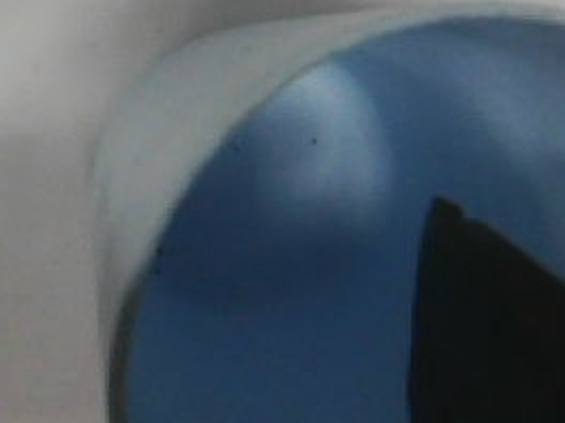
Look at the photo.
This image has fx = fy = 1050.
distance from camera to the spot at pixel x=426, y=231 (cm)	12.4
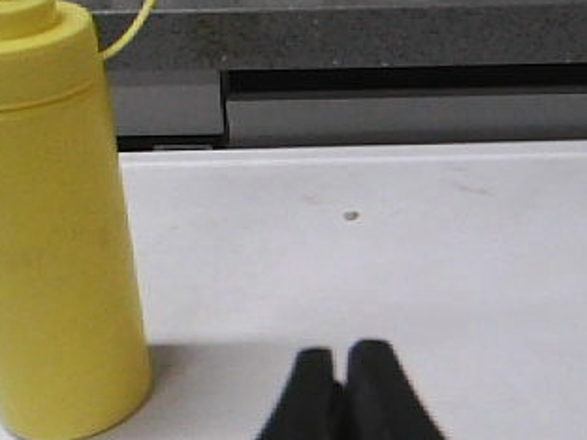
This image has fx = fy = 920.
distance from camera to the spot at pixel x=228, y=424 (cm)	38.6
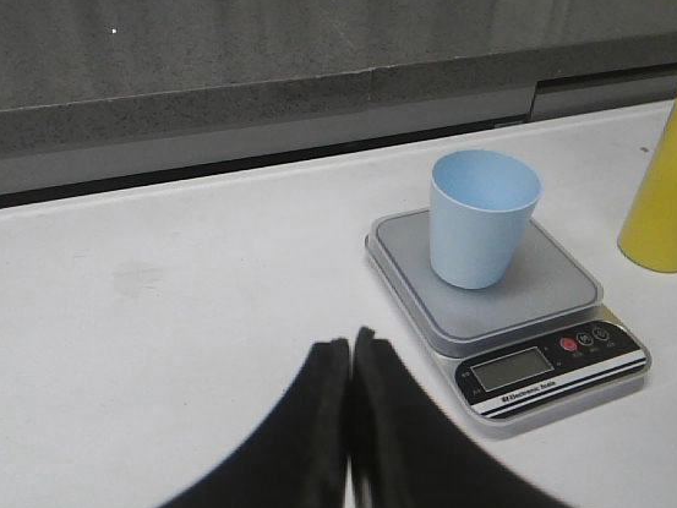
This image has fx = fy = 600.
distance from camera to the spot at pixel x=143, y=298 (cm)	48.0
